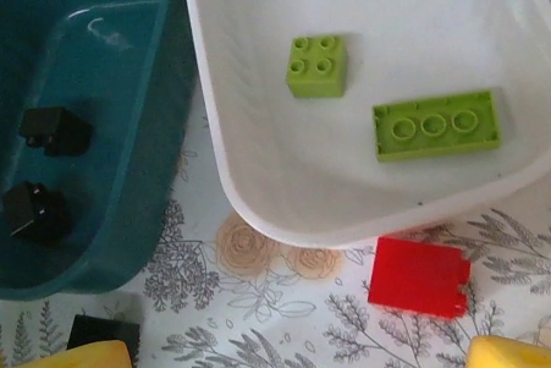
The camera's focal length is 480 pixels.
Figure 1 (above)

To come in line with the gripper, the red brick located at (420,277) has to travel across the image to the left.
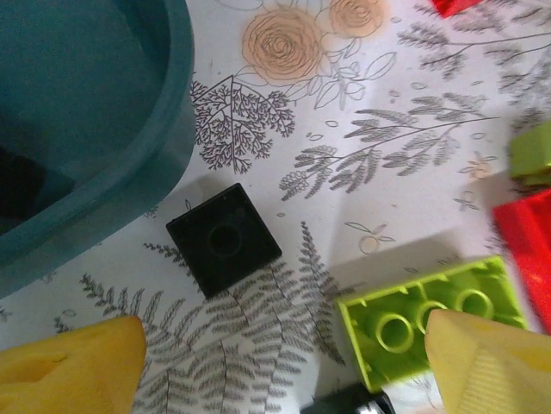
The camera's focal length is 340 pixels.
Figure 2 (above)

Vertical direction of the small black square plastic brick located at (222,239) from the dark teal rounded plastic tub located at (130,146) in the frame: down
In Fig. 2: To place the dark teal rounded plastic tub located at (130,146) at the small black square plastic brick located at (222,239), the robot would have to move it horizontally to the right in the image.
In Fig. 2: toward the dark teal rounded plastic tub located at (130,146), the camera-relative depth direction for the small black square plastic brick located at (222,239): closer
